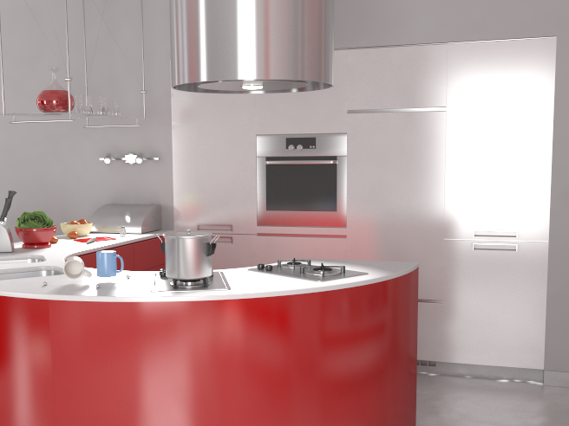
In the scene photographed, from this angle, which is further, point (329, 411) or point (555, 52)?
point (555, 52)

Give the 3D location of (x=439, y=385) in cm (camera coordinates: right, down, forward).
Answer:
(93, 104, 461)

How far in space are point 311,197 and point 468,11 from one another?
1.44 m

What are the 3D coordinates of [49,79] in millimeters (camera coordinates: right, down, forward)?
(-1670, -949, 5437)

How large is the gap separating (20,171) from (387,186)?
2.67 metres

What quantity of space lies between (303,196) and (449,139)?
974 millimetres

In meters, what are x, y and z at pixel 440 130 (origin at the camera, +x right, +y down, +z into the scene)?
(0.93, -0.49, 4.70)

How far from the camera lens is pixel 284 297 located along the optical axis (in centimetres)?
286

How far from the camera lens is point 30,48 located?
5.46 meters

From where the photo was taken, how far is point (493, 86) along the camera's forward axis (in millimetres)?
4601

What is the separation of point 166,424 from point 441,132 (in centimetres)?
268

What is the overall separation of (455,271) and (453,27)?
145cm

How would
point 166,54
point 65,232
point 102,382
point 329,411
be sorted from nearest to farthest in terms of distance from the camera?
1. point 102,382
2. point 329,411
3. point 65,232
4. point 166,54

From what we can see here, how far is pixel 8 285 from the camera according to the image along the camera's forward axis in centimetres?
299

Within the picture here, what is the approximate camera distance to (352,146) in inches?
191

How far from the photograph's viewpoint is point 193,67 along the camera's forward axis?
2.85 m

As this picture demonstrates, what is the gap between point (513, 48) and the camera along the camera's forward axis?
456 cm

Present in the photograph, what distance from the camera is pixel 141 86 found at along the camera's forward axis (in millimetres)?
5237

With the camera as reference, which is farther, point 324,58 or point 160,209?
point 160,209

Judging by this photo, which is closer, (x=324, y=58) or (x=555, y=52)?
(x=324, y=58)

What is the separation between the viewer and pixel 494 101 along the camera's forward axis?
4.61 m

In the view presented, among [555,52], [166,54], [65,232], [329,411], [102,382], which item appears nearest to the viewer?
[102,382]

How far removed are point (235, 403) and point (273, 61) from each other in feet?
4.13
